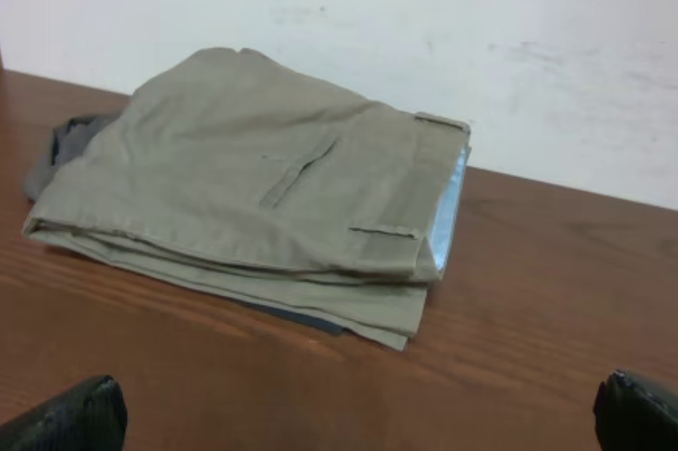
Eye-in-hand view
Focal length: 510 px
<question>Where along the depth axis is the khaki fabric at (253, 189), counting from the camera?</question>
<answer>Its depth is about 36.4 cm.</answer>
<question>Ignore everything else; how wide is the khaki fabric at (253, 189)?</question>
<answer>That'd be about 26.1 cm.</answer>
